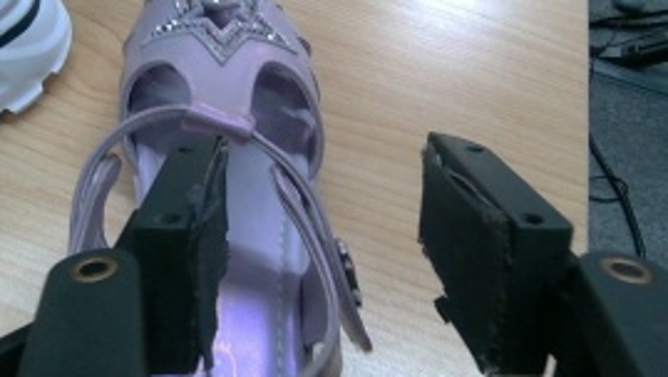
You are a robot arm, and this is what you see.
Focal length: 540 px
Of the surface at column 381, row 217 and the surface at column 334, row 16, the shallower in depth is the surface at column 381, row 217.
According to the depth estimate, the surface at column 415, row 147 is 8.4 inches from the camera.
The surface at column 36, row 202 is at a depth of 6.8 inches.
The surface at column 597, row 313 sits 2.7 inches from the camera.
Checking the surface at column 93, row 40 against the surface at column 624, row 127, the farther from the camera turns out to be the surface at column 624, row 127.
